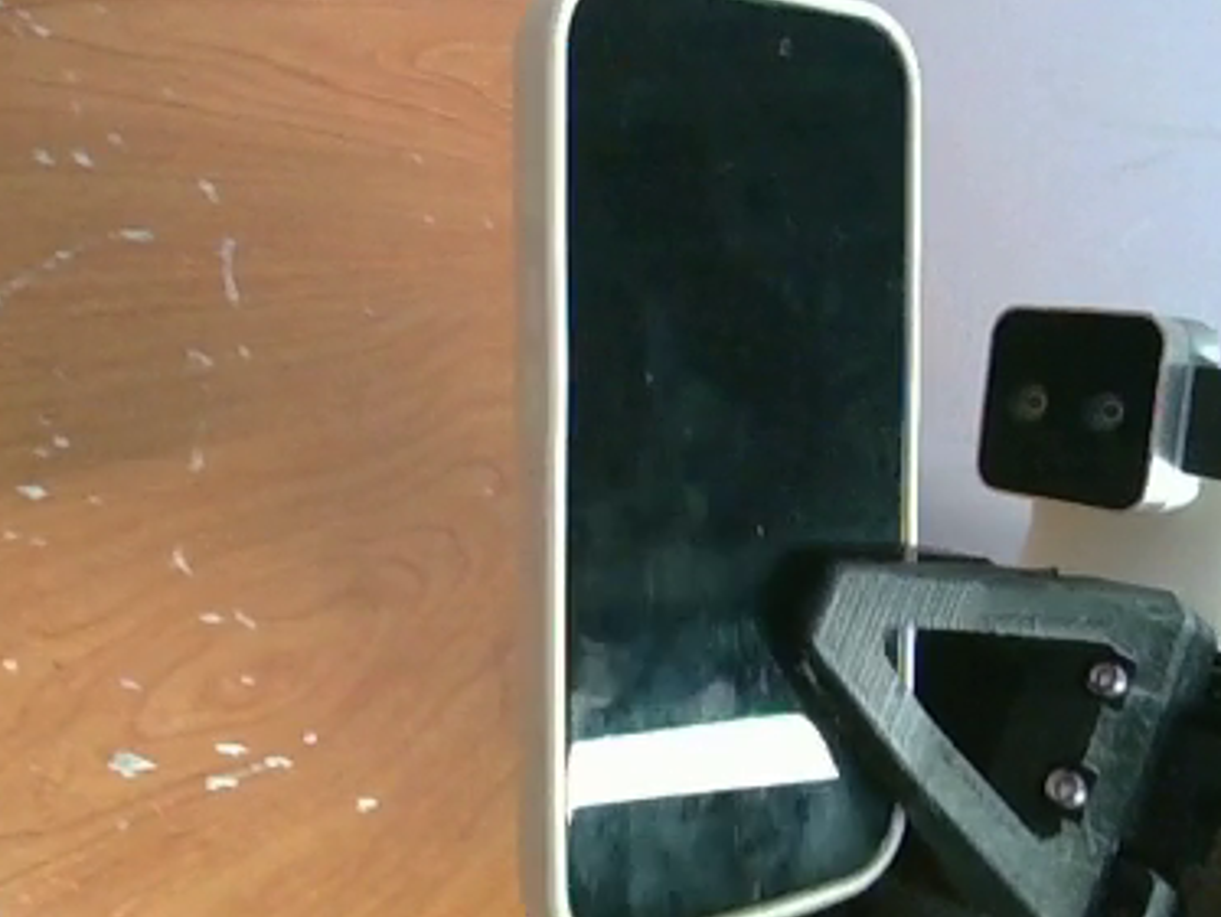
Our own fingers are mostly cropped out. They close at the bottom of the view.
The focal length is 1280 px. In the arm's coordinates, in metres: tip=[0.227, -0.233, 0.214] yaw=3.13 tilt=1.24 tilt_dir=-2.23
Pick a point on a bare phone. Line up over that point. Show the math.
Bare phone: pixel (719, 125)
Where the gripper would land: left of the image
Gap right in the image ~ 0.054 m
Gap up in the image ~ 0.111 m
Image right, in the arm's axes = (cos(yaw), sin(yaw)) = (cos(3.13), sin(3.13)) = (-1.000, 0.012)
Image up, in the arm's axes = (-sin(yaw), cos(yaw)) = (-0.012, -1.000)
Move = gap right * image right + gap up * image up = 0.054 * (-1.000, 0.012) + 0.111 * (-0.012, -1.000) = (-0.055, -0.110) m
Goal = tip + move = (0.227, -0.233) + (-0.055, -0.110) = (0.172, -0.343) m
Length of the move = sqrt((-0.055)**2 + (-0.110)**2) = 0.123 m
Lined up before moving (within 0.02 m)? 0.123 >= 0.02, so no
